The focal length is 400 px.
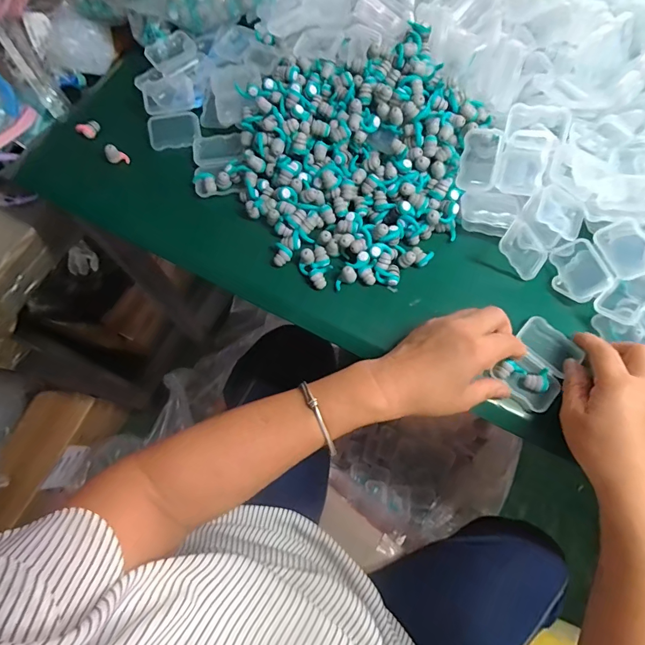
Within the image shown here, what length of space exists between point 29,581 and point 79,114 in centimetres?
47.7

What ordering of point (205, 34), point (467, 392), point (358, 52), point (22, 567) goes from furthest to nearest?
point (205, 34)
point (358, 52)
point (467, 392)
point (22, 567)

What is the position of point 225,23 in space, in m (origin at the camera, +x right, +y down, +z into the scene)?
(-0.114, -0.352, 0.468)

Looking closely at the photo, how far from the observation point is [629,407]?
0.919 ft

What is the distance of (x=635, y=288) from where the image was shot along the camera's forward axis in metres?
0.380

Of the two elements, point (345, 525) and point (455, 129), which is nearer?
point (455, 129)

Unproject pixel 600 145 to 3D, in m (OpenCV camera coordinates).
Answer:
(0.275, -0.175, 0.392)

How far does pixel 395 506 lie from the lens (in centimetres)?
65.3

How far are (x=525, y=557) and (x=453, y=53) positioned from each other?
560 mm

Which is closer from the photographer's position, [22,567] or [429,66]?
[22,567]

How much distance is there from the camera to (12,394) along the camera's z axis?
766 mm

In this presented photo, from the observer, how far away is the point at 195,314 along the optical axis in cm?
97.2

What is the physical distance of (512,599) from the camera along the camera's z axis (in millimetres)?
455

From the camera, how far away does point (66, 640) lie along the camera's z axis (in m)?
0.172

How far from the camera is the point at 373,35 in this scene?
425mm

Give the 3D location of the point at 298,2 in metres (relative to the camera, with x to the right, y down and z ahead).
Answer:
(-0.028, -0.371, 0.460)

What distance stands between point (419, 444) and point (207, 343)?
1.995 feet

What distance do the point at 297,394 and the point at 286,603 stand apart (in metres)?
0.149

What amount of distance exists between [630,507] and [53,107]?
2.207 ft

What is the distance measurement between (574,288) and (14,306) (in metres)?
0.655

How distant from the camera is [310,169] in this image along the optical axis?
0.401 m

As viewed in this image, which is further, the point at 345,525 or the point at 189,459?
the point at 345,525

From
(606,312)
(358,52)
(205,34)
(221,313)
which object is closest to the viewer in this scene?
(606,312)
